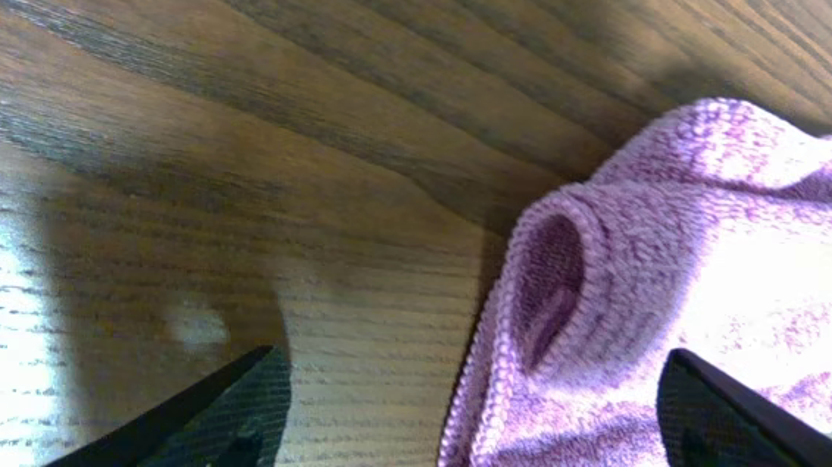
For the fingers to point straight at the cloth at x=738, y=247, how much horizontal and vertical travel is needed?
7.2 centimeters right, then 0.6 centimeters up
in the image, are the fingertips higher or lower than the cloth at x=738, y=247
lower
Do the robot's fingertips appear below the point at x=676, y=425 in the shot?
no
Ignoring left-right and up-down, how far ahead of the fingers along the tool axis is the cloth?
3.8 centimeters
